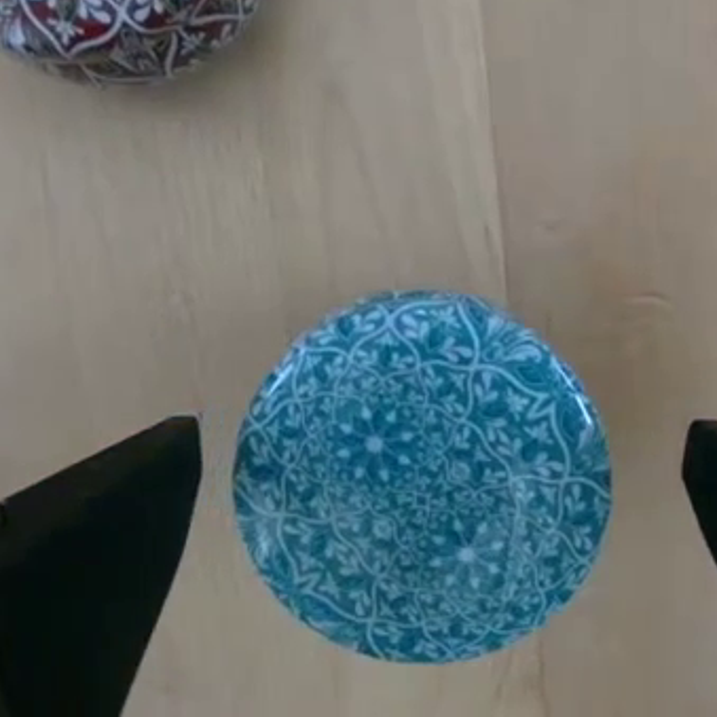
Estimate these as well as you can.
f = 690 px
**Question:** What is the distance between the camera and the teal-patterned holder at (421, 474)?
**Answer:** ~4.1 in

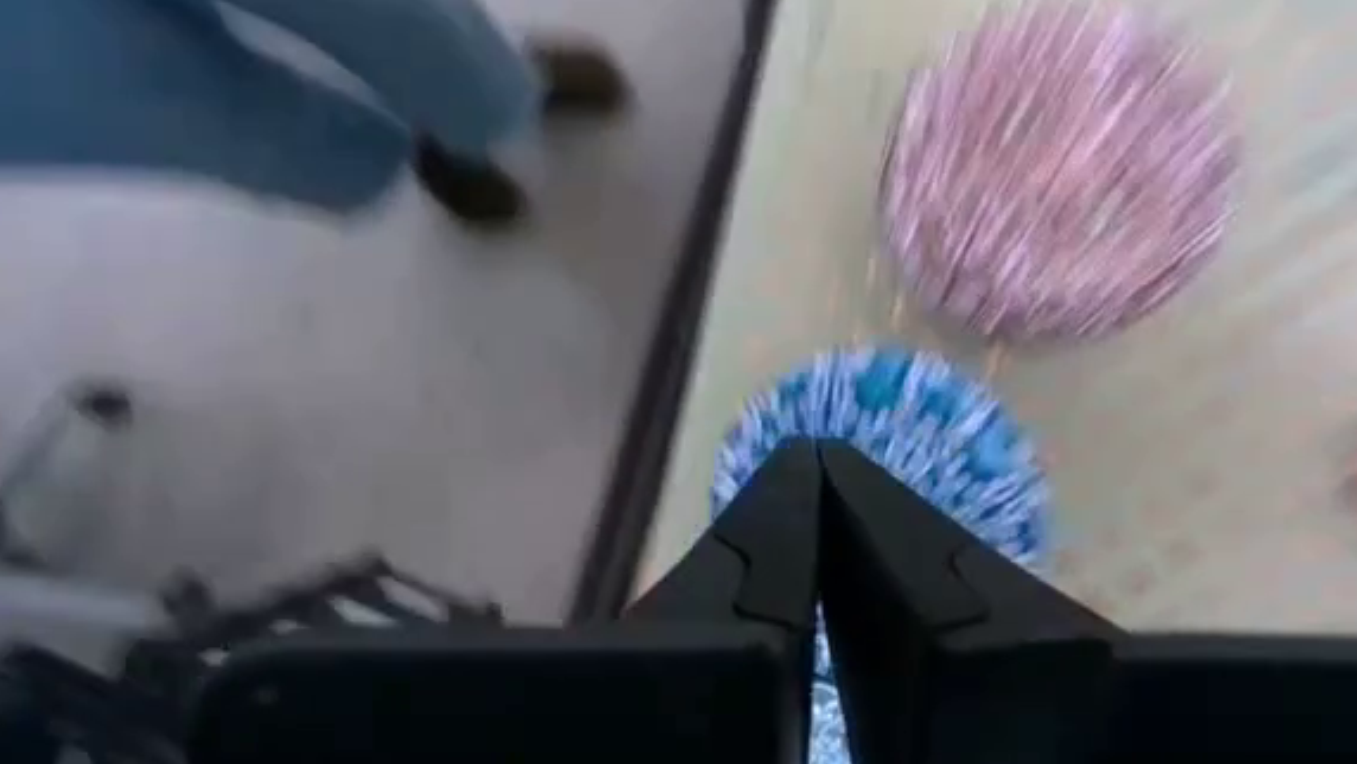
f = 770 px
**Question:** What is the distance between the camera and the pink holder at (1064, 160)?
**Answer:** ~5.4 in

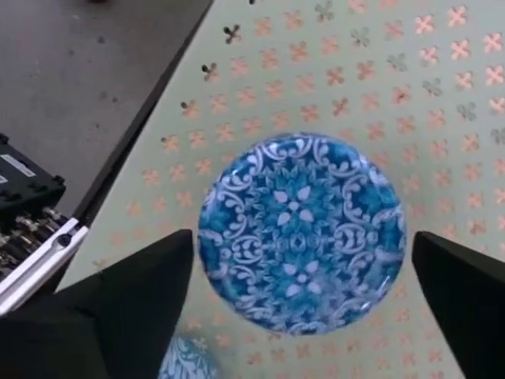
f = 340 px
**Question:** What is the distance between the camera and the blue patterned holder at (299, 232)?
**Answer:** ~3.8 in

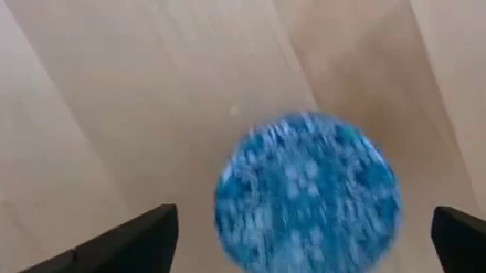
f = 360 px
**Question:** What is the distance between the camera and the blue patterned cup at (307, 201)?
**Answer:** ~4.5 in

